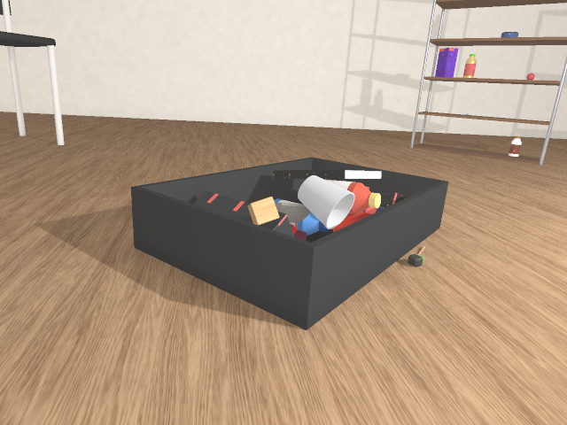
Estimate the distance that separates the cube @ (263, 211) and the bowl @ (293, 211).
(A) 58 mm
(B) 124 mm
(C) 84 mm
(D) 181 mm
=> B
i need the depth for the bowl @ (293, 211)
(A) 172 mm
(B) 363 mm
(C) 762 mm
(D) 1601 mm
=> C
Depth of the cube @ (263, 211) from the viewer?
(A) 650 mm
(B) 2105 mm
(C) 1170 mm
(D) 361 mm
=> A
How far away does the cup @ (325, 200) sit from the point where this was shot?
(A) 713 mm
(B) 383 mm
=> A
